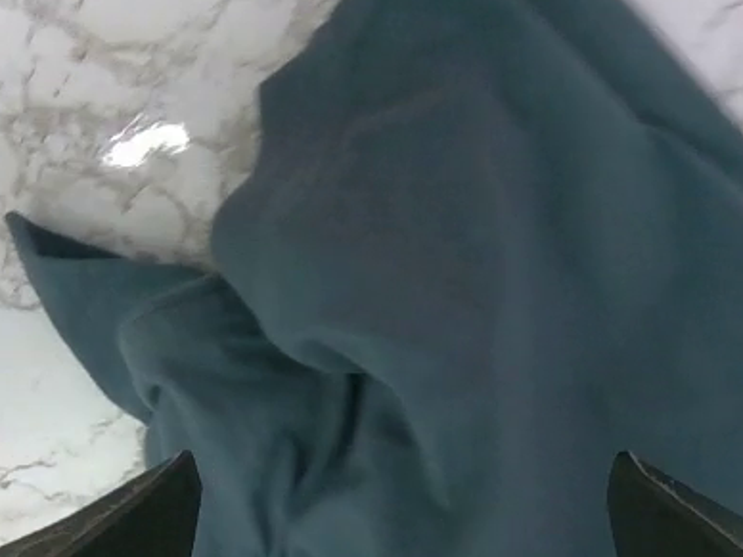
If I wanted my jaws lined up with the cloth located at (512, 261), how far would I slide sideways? About 3.7 centimetres right, I think.
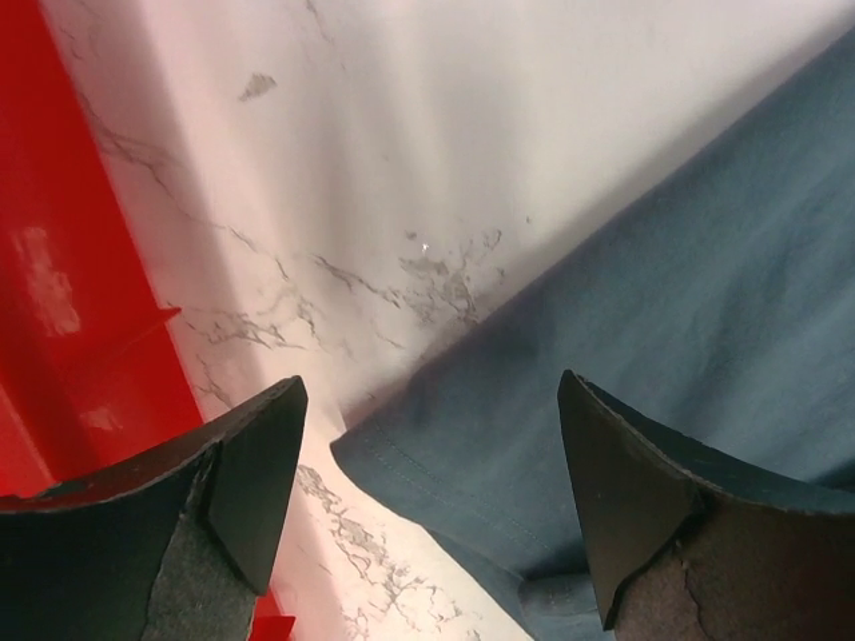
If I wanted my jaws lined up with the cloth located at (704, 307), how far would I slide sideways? About 8.5 centimetres right, I think.
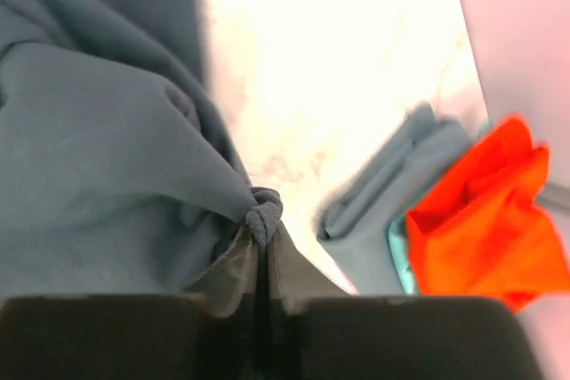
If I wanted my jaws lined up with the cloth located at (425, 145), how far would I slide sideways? About 16.4 centimetres right, I think.
